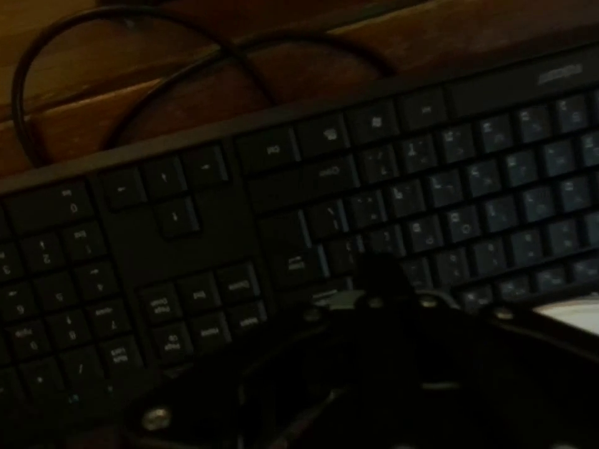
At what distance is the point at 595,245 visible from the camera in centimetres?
23.2

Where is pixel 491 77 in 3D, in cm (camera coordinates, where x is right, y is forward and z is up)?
(9.0, 21.6, 6.9)

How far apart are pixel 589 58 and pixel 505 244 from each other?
96mm

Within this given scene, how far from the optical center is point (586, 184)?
0.740 feet

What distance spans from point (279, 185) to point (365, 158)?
0.042 m

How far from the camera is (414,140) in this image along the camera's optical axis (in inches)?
8.50

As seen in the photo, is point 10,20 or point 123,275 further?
point 10,20

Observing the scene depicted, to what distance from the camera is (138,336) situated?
220 millimetres

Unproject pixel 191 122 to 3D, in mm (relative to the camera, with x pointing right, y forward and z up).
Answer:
(-54, 229, 51)

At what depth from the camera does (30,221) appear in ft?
0.683

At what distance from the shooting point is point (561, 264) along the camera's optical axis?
231 mm

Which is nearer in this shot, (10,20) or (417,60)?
(417,60)

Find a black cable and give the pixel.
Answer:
[18, 93]

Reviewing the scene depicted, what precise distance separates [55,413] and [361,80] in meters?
0.223

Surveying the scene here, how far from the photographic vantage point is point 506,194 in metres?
0.224

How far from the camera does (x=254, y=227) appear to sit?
0.218 meters

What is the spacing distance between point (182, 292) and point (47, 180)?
80 millimetres
